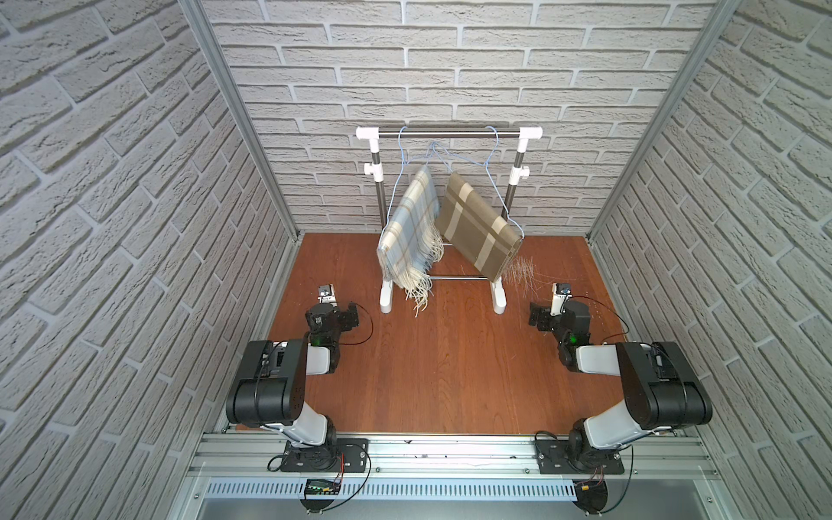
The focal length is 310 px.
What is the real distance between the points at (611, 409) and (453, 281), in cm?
59.8
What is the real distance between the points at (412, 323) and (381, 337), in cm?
10.4
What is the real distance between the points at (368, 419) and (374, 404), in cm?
3.6
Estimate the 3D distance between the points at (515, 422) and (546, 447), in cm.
8.5
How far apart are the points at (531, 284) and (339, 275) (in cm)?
66.7
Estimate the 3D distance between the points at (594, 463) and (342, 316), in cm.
69.5
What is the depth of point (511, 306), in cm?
104.0
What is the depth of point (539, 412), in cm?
82.7
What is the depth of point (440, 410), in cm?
82.6
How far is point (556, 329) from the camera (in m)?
0.835
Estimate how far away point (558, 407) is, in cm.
83.3
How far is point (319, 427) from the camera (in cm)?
64.2
